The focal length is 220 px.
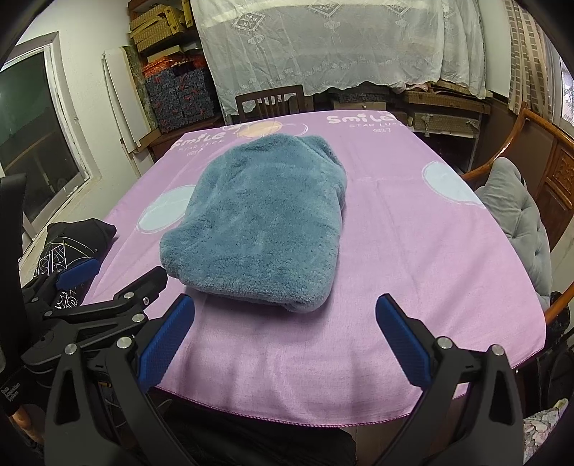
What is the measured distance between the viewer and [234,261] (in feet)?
0.620

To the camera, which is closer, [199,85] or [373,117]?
[373,117]

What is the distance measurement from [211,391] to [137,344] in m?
0.153

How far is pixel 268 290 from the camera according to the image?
169 mm

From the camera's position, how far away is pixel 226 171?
26.4cm

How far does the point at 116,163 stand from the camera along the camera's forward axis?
111.0cm

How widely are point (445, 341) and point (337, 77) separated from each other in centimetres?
138.5

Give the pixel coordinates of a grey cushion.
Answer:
(520, 222)

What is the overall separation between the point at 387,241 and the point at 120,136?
1669mm

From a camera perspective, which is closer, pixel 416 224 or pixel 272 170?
pixel 272 170

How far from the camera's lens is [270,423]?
0.479ft

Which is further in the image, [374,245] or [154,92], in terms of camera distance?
[154,92]

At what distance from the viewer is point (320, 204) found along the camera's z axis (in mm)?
217

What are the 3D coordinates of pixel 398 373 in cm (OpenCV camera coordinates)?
(10.5, 12.8, 15.4)

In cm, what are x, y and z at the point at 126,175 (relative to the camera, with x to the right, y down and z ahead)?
(-110.2, -41.7, 121.9)

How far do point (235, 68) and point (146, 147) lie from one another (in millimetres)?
915

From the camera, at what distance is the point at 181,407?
0.162 m

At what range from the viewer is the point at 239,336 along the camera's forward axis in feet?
0.692
